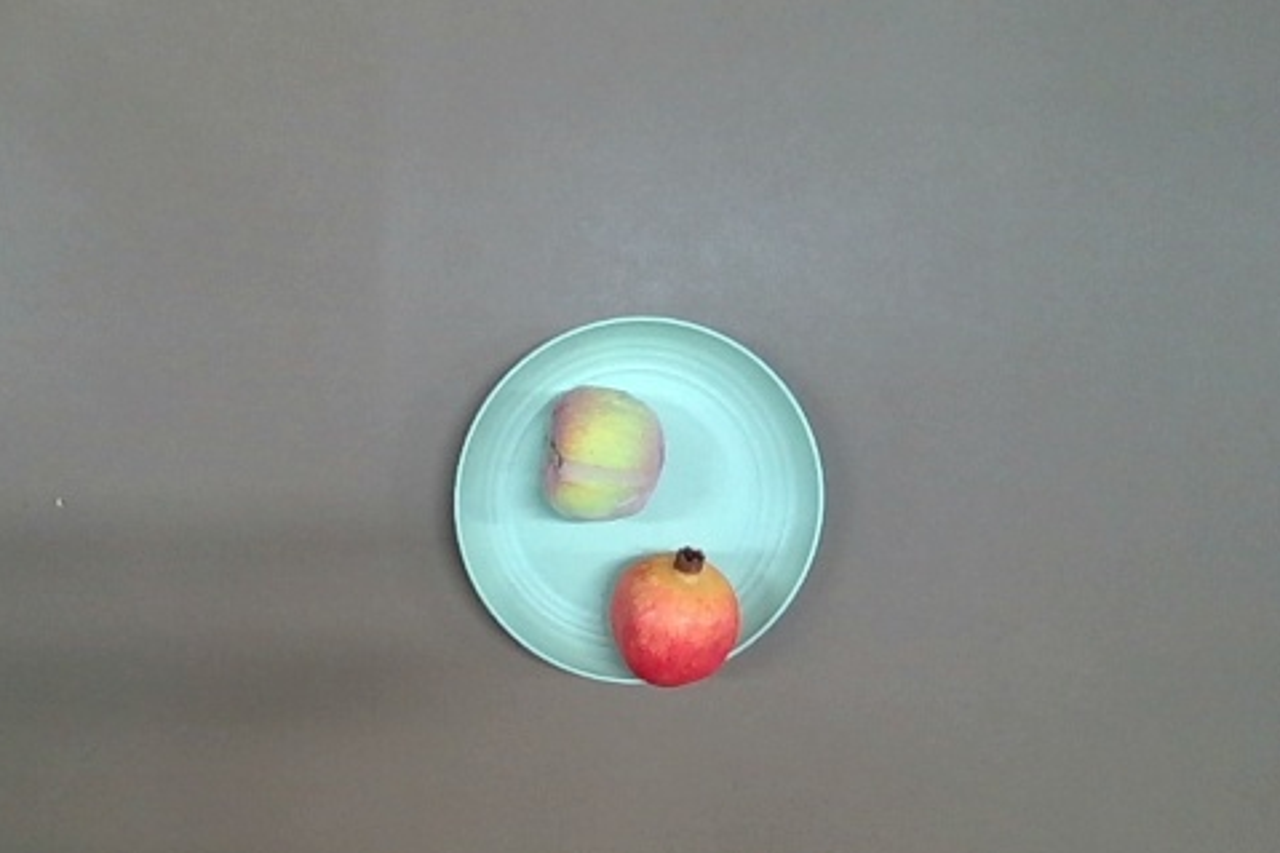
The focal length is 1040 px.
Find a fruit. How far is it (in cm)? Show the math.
Position in the image: (674, 600)
Edges: (654, 554), (696, 681)
Apparent size = sqrt((696 - 654)^2 + (681 - 554)^2) = 134 px
Physical size ≈ 7.9 cm
Distance = focal length * physical size / apparent size = 1040 * 7.9 / 134 = 61.3 cm
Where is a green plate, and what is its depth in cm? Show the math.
Position in the image: (738, 496)
Edges: (461, 544), (817, 448)
Apparent size = sqrt((817 - 461)^2 + (544 - 448)^2) = 369 px
Physical size ≈ 22.7 cm
Distance = focal length * physical size / apparent size = 1040 * 22.7 / 369 = 64.0 cm
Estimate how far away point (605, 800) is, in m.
0.682
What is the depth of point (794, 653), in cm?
66.7
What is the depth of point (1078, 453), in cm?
64.5
